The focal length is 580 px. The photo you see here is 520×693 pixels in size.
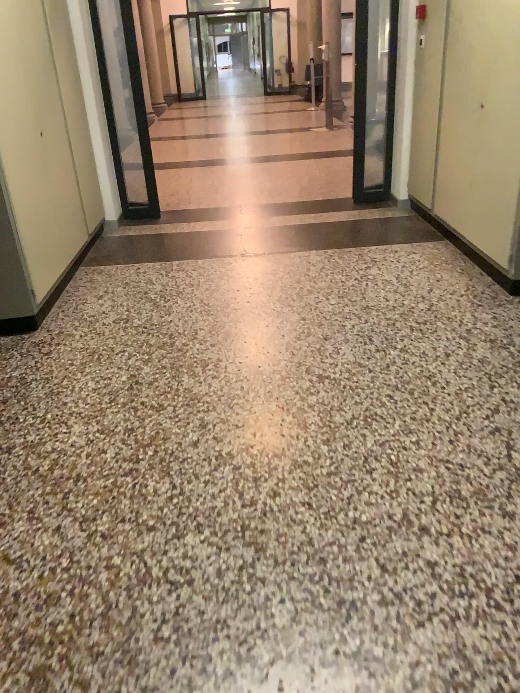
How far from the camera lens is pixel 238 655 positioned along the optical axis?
144cm

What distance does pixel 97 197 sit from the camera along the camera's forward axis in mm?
4684

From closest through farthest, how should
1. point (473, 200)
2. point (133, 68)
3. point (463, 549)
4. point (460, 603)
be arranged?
point (460, 603) < point (463, 549) < point (473, 200) < point (133, 68)

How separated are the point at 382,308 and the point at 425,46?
2.22m

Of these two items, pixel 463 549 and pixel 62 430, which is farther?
pixel 62 430

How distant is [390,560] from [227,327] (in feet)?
5.58

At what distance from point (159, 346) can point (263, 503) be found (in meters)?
1.28

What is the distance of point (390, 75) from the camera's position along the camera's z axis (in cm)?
484

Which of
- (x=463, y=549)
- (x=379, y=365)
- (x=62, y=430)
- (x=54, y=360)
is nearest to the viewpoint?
(x=463, y=549)

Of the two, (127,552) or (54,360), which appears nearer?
(127,552)

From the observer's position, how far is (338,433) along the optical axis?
7.35 feet

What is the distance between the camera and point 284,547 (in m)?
1.74

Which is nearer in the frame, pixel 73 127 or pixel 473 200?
pixel 473 200

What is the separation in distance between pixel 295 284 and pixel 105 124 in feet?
8.05

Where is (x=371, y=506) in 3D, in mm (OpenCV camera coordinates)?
(365, 545, 1874)

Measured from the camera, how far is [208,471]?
6.84ft

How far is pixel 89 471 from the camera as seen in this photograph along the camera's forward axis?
83.3 inches

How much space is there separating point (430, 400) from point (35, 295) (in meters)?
2.14

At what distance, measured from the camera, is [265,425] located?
2.32m

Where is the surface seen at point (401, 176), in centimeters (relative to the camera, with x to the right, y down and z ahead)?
(121, -139, 492)

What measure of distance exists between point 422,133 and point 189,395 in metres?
3.01

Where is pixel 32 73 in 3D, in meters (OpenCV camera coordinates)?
(-1.27, -1.50, 3.24)

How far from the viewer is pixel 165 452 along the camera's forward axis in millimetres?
2197
